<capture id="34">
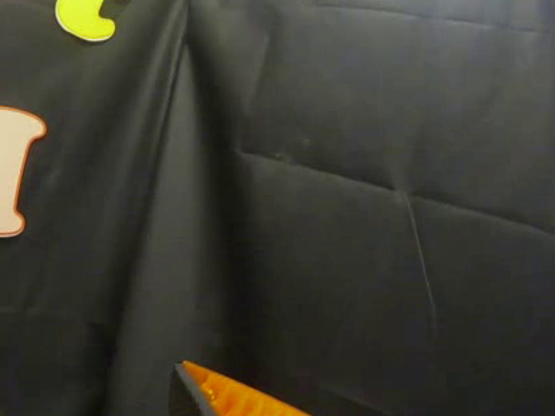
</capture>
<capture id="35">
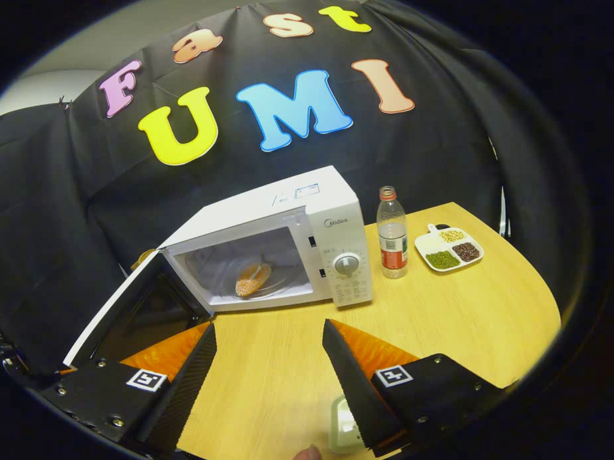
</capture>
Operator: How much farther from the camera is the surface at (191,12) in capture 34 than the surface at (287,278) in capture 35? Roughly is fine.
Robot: 54 cm
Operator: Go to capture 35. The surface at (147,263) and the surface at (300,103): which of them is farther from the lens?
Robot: the surface at (300,103)
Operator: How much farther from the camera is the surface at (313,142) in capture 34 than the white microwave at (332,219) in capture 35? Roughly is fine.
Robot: 46 cm
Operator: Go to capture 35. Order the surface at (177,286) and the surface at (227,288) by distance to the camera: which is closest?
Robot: the surface at (177,286)
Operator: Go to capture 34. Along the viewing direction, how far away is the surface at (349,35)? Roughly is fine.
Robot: 82 cm
